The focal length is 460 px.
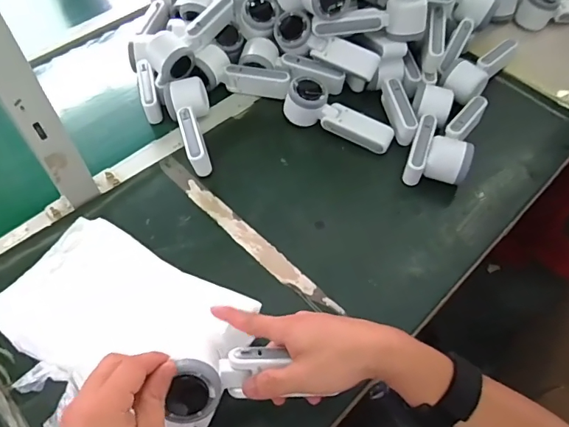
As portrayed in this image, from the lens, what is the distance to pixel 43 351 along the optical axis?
17.75 inches

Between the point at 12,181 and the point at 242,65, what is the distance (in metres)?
0.37

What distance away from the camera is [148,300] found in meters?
0.49

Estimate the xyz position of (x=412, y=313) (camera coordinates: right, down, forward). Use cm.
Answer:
(14.8, 11.7, 53.2)

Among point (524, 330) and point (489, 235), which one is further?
point (524, 330)

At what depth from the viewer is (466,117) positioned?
0.65 meters

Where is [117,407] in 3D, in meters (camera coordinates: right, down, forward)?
(-0.112, 0.130, 0.307)

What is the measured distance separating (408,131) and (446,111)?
0.06 m

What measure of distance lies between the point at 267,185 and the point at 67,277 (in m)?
0.28

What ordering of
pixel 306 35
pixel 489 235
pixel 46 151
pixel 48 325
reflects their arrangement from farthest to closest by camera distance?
pixel 306 35
pixel 489 235
pixel 46 151
pixel 48 325

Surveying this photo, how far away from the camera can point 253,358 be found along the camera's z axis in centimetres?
40.0

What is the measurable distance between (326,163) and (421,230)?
16.4 centimetres

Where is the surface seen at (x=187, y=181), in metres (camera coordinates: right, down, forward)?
(-0.134, -0.044, 0.631)

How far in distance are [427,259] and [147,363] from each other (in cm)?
36.8

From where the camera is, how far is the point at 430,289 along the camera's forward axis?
21.38 inches

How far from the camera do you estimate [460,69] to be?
0.71 meters

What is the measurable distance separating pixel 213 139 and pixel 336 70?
22.3cm

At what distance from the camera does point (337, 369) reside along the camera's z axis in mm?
360

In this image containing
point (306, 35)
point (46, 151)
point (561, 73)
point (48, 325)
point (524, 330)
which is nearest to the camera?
point (48, 325)

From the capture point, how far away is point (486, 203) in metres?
0.63

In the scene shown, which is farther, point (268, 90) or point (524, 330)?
point (524, 330)

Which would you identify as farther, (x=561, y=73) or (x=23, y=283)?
(x=561, y=73)

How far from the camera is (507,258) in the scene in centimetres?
135.9
